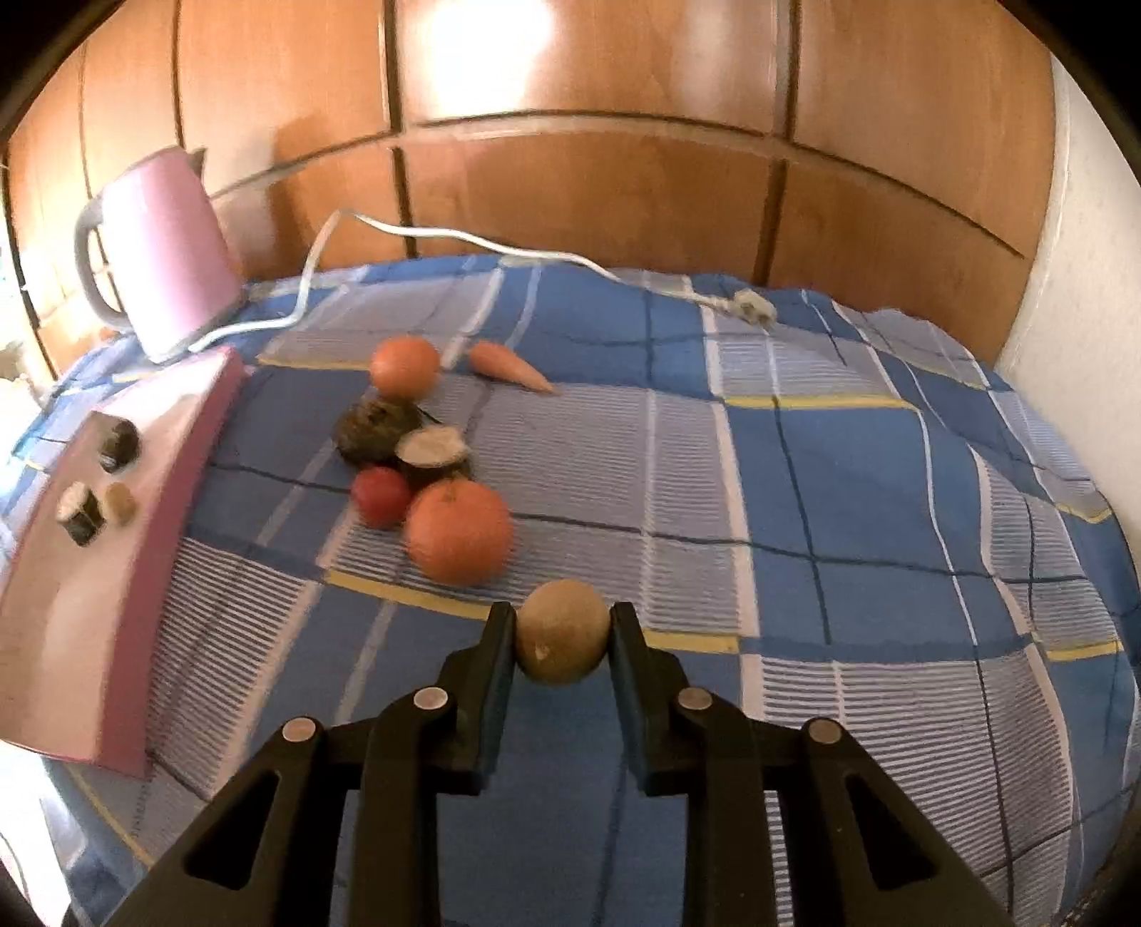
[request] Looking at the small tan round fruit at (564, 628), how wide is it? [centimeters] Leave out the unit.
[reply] 2.3
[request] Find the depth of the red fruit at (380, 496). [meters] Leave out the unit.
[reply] 0.164
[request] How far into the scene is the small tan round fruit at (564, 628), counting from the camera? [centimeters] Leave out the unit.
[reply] 10.0
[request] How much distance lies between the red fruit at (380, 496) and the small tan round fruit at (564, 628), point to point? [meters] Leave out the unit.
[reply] 0.102
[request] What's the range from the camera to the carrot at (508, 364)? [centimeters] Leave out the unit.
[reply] 24.2
